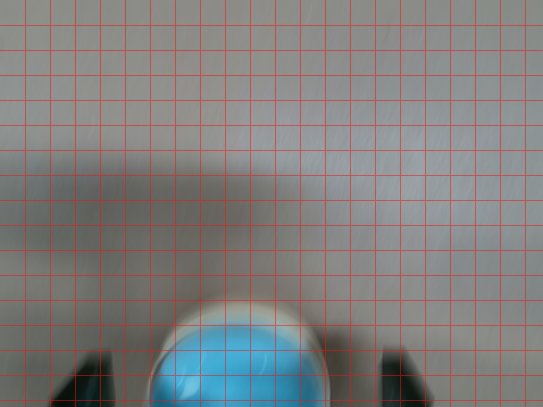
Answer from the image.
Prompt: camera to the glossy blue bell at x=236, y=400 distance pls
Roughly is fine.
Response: 135 mm

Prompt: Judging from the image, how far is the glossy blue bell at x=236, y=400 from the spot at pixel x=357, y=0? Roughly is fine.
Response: 142 mm

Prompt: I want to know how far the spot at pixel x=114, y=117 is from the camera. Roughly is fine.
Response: 166 mm

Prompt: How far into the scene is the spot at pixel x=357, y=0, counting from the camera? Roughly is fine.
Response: 165 mm

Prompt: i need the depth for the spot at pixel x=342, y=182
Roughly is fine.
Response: 167 mm

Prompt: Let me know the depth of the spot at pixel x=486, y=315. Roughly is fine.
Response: 169 mm

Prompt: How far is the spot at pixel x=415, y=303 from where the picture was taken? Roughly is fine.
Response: 168 mm

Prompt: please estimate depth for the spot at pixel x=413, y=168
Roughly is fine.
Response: 167 mm

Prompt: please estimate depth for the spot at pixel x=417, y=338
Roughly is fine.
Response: 169 mm

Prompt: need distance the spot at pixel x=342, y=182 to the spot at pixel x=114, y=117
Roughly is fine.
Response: 86 mm

